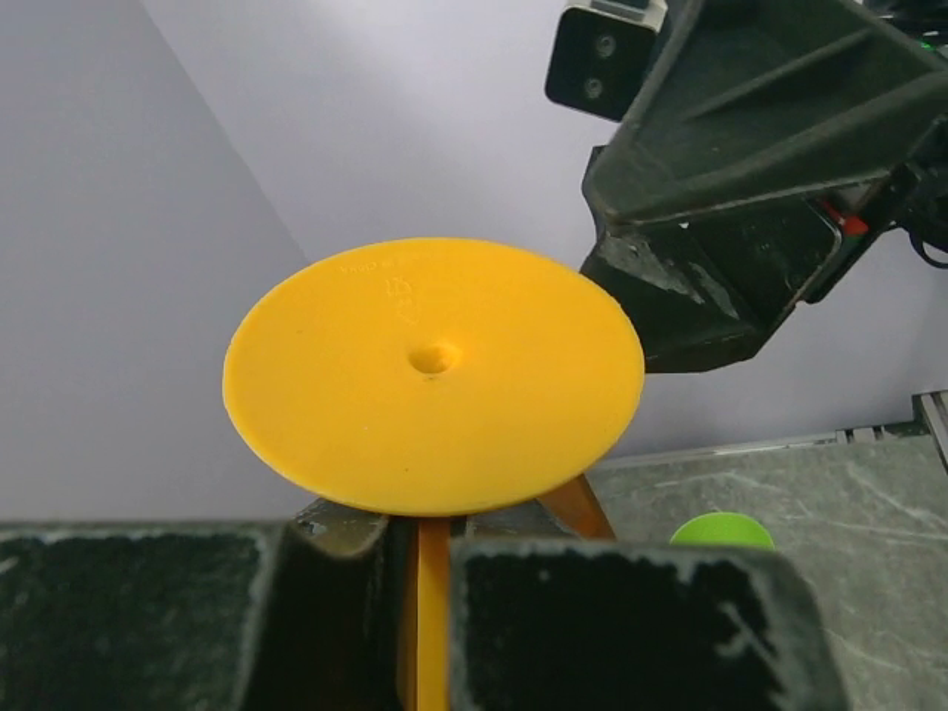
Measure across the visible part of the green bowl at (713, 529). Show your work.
True size ≈ 6.7 cm
Edges: (682, 527), (768, 531)
Apparent size = sqrt((768 - 682)^2 + (531 - 527)^2) = 86 px
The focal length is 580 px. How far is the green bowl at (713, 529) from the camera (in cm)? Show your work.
Distance from the camera = focal length * true size / apparent size = 580 * 6.7 / 86 = 45.2 cm
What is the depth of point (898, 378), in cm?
68.4
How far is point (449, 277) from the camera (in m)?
0.12
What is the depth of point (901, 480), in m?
0.62
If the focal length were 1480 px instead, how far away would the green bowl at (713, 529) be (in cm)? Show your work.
Distance from the camera = focal length * true size / apparent size = 1480 * 6.7 / 86 = 115.3 cm
